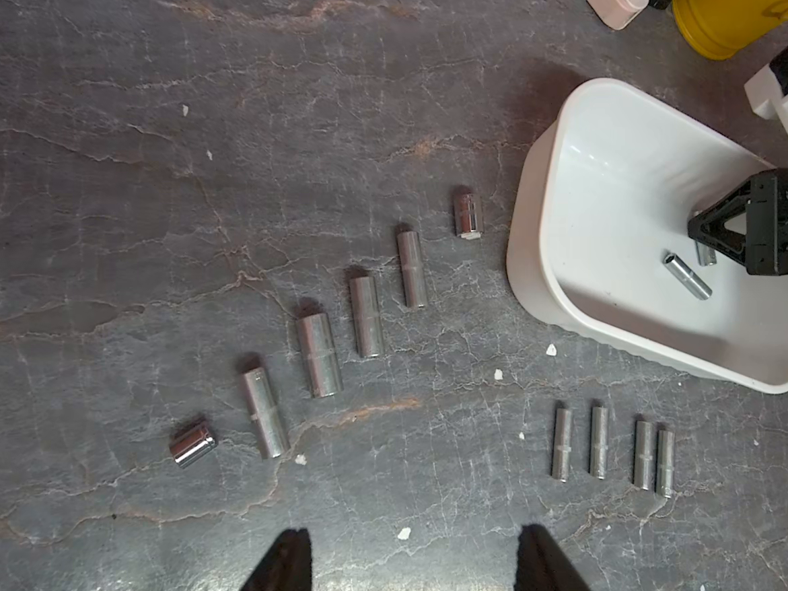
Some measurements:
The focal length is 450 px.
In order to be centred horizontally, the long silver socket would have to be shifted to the left.
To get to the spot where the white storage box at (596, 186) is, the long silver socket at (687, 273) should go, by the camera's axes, 8.1 cm left, 6.7 cm up and 1.1 cm back.
